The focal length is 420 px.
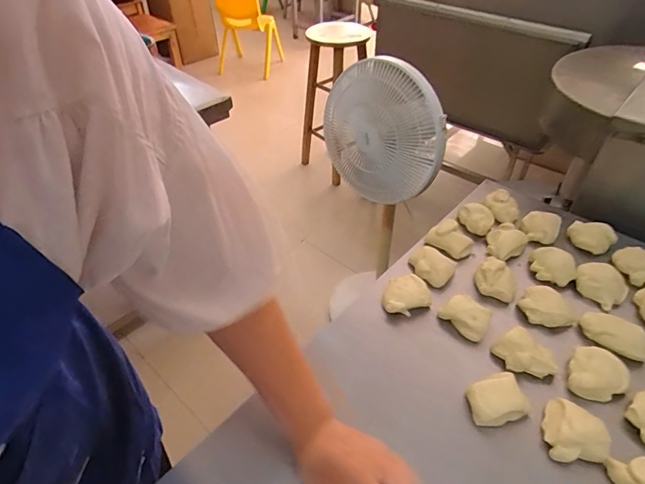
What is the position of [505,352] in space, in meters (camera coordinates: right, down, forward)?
(0.236, 0.143, 0.548)

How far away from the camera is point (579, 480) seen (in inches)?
18.14

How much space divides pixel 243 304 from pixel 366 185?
75.9 cm

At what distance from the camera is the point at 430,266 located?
25.53 inches

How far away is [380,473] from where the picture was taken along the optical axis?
0.407 metres

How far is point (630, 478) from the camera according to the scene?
1.416 feet

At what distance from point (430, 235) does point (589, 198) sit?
0.377 m

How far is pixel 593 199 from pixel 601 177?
0.178ft

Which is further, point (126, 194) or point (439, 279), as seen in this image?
point (439, 279)

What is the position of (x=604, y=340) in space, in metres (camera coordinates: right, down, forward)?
(0.375, 0.131, 0.564)

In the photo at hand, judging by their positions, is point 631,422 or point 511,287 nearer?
point 631,422

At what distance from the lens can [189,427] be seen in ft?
4.304

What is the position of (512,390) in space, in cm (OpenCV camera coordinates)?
(22.5, 17.6, 50.2)

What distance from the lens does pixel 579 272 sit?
25.58 inches

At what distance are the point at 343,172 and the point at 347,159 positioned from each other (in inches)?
1.75

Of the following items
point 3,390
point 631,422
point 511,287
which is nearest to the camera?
point 3,390

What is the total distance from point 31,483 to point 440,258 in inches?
21.83

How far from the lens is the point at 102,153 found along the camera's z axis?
232mm

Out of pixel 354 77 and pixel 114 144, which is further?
pixel 354 77

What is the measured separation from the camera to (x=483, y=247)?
724mm

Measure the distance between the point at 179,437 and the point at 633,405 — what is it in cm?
121.4

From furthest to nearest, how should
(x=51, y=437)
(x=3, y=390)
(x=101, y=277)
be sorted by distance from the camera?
(x=51, y=437)
(x=101, y=277)
(x=3, y=390)

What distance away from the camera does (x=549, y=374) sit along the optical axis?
0.536 meters
